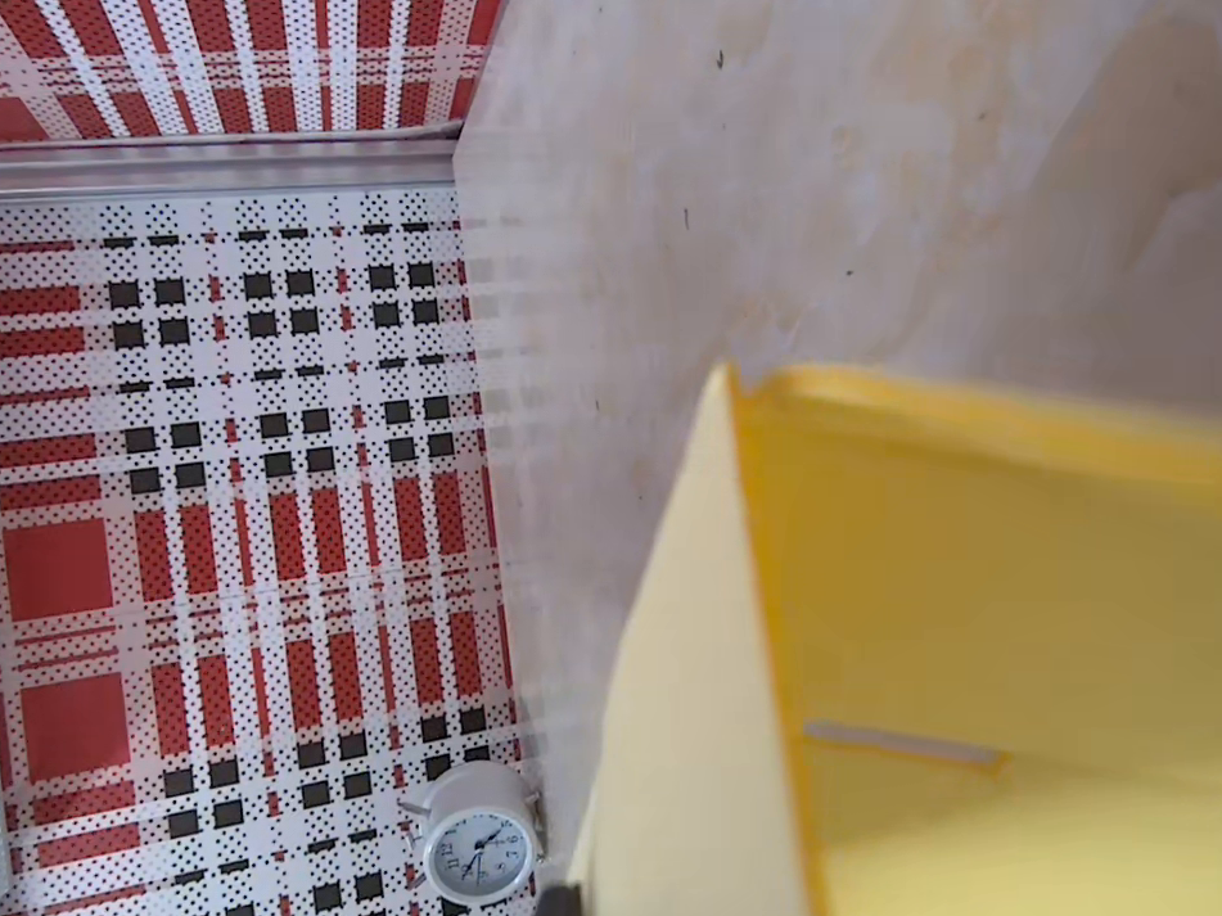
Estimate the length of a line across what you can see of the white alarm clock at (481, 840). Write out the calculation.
Physical size ≈ 9.9 cm
Opposite edges: (458, 764), (499, 899)
Apparent size = √((499 − 458)² + (899 − 764)²) = 141 px
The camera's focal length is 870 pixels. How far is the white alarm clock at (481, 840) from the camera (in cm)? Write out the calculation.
Depth = focal length × physical size / apparent size = 870 × 9.9 / 141 = 61.1 cm
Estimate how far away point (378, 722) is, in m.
0.734
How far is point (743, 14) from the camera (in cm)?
23.3
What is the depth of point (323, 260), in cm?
73.9
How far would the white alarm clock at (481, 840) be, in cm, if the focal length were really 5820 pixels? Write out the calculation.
Depth = focal length × physical size / apparent size = 5820 × 9.9 / 141 = 408.6 cm
